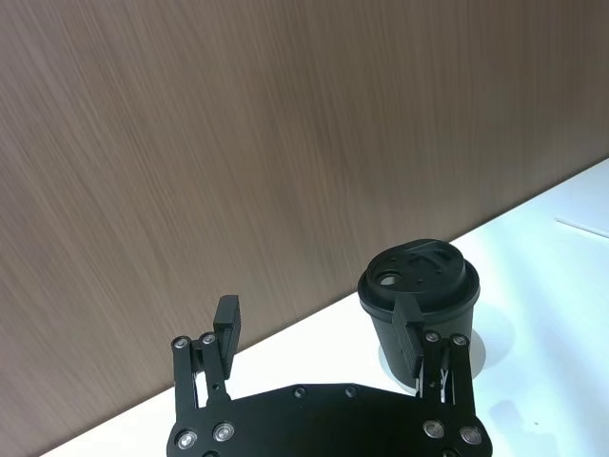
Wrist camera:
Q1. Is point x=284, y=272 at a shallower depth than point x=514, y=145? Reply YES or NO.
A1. YES.

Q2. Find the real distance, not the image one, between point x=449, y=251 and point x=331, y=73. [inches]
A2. 8.1

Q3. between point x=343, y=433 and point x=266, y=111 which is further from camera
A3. point x=266, y=111

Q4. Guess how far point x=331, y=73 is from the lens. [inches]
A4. 14.3

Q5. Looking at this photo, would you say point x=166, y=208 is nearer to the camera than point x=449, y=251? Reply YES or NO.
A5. NO.

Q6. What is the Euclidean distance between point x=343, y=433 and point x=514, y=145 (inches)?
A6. 19.9

